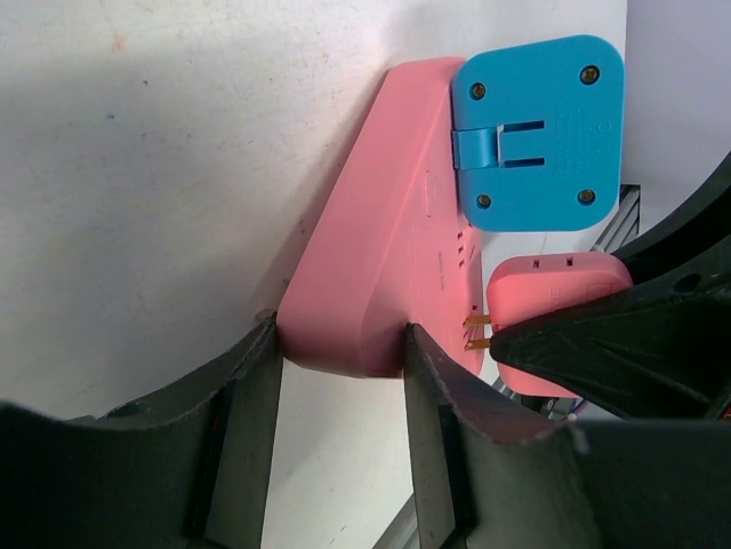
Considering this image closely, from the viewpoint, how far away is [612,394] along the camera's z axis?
0.579ft

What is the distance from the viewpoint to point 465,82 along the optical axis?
16.3 cm

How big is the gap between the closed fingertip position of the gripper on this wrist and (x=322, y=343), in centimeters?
1.9

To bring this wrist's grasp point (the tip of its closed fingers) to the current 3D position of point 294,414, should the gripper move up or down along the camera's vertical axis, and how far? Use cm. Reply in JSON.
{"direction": "down", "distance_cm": 3.8}

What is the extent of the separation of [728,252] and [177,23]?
18.0 cm

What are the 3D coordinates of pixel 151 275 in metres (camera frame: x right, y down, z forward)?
(-0.061, -0.001, 0.128)

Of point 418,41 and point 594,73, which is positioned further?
point 418,41

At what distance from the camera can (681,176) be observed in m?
0.554

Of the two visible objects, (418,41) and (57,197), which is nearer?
(57,197)

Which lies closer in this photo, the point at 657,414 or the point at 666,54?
the point at 657,414

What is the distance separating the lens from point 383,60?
0.187 metres

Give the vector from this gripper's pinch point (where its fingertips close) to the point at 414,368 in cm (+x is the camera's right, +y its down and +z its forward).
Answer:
(2.0, 0.8, -2.5)

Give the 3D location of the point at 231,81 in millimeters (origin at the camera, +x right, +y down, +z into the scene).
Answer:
(-41, -61, 138)

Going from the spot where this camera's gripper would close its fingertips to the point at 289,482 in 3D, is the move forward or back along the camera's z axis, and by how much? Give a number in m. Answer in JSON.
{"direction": "forward", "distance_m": 0.034}

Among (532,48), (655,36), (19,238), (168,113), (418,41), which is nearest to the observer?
(19,238)

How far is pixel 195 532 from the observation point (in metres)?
0.077

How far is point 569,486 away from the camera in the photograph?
0.039 m

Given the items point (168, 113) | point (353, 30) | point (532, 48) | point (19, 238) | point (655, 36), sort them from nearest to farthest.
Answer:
point (19, 238) < point (168, 113) < point (532, 48) < point (353, 30) < point (655, 36)

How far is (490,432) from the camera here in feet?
0.197

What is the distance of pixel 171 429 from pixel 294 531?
0.508 ft

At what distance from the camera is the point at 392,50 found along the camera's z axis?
0.190 m

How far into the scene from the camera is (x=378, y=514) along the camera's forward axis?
238 millimetres

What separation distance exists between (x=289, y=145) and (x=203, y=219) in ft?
0.137

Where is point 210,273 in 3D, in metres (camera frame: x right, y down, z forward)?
(-0.049, -0.001, 0.143)

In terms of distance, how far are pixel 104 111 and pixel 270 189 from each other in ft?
0.180

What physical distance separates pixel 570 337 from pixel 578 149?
0.233ft

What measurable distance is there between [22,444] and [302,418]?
151 millimetres
